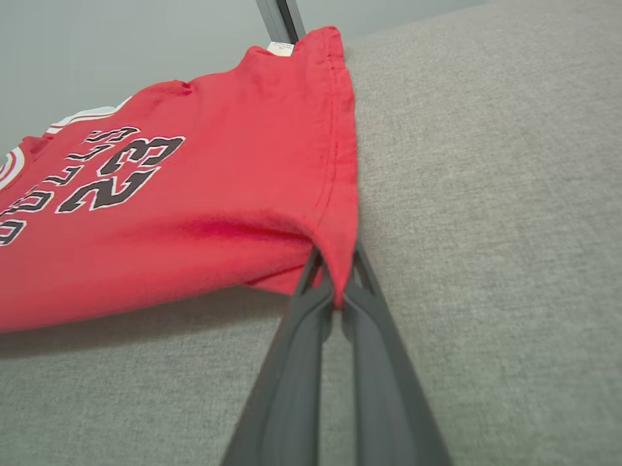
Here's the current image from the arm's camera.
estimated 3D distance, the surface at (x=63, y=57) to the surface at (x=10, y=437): 84.0 centimeters.
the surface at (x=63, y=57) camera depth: 71.3 centimeters.
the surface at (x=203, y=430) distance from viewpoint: 11.7 centimeters.
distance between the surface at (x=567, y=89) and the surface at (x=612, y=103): 2.5 centimeters.
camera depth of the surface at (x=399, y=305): 12.0 centimeters.
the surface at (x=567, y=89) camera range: 16.5 centimeters.
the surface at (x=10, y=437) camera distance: 14.8 centimeters.
